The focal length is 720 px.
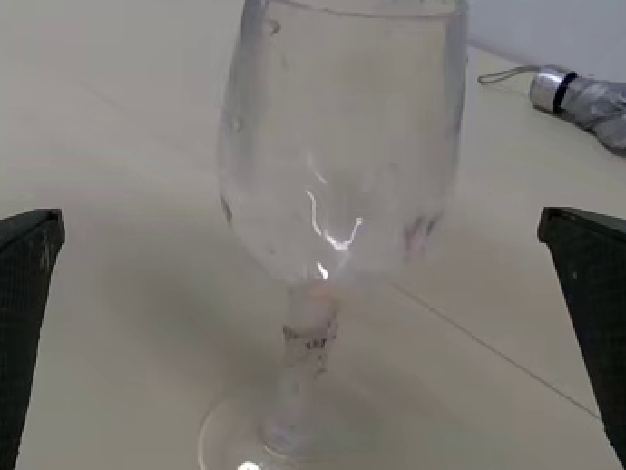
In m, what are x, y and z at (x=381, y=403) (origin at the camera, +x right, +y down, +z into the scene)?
(0.027, 0.068, 0.303)

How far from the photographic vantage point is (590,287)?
9.7cm

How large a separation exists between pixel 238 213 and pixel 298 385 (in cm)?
8.2

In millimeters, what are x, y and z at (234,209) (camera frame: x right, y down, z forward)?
(-24, -8, 212)

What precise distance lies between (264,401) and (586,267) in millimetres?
214

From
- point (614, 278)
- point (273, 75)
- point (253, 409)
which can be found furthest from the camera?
point (253, 409)

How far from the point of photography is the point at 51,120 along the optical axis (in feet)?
1.542

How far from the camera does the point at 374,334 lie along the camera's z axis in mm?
338

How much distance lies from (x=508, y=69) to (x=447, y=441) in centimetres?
46.2

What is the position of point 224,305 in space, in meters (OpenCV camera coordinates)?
(-0.043, 0.033, 0.338)

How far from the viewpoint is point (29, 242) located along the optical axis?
0.087 metres

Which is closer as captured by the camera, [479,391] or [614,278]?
[614,278]

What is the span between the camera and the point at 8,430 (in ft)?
0.259

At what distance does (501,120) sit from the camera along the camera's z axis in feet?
1.887

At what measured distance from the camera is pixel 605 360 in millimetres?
94

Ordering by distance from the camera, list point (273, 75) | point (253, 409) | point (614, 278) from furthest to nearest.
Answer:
1. point (253, 409)
2. point (273, 75)
3. point (614, 278)

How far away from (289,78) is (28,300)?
0.110 m

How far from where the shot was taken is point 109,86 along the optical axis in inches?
20.89

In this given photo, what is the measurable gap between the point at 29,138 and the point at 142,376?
22.3 cm

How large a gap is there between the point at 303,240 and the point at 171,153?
0.272 meters

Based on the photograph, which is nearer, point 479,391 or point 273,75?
point 273,75

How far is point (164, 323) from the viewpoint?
32.1 centimetres

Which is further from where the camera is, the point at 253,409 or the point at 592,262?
the point at 253,409
